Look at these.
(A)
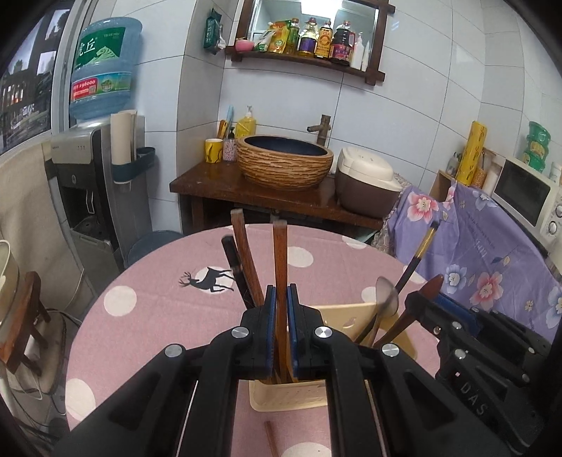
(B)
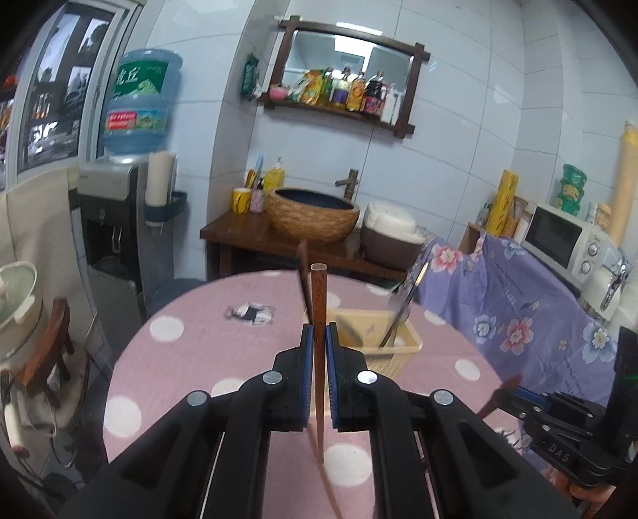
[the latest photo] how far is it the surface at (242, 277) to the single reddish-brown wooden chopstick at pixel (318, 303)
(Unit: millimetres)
538 millimeters.
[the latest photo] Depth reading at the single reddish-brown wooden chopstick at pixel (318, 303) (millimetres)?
112 millimeters.
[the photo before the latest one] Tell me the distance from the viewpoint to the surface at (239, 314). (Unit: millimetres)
334 millimeters.
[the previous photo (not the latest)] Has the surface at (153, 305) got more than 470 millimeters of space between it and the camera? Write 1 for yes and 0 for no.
0
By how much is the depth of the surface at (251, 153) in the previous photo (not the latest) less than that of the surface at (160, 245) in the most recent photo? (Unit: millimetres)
133 millimeters.
